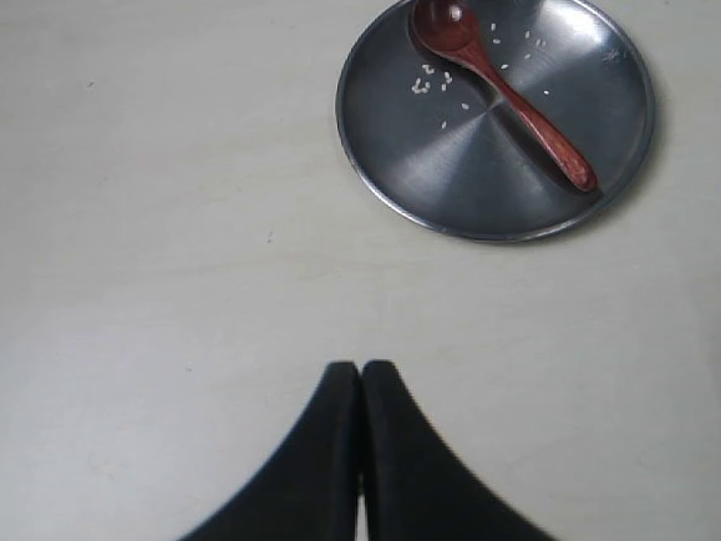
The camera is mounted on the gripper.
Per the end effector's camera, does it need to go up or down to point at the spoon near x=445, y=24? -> Up
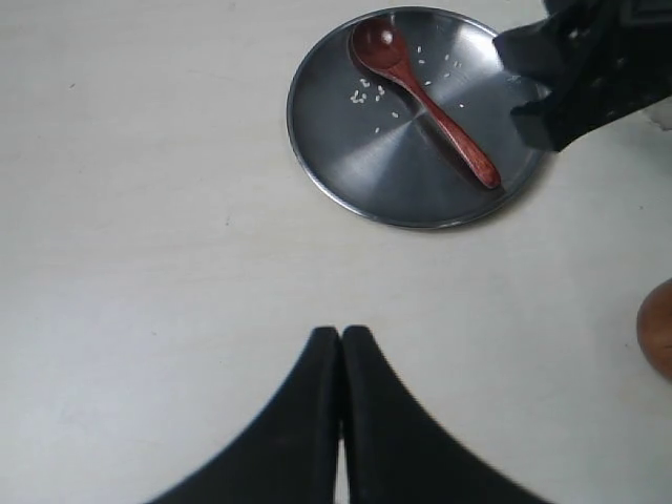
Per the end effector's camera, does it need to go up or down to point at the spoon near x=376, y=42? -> Up
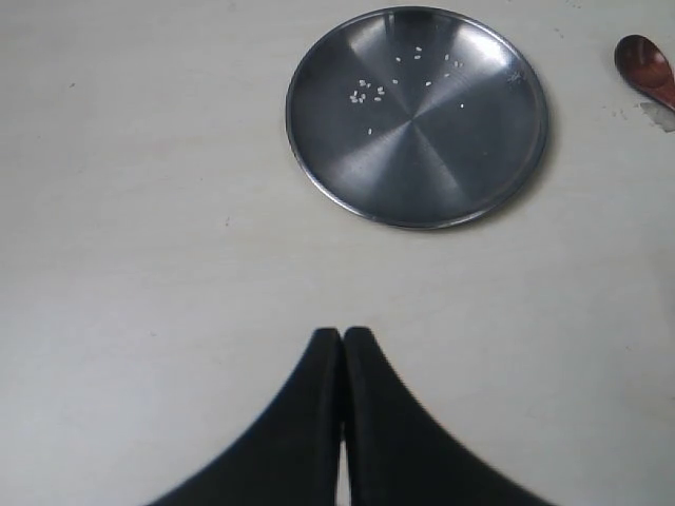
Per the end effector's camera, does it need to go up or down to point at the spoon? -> Up
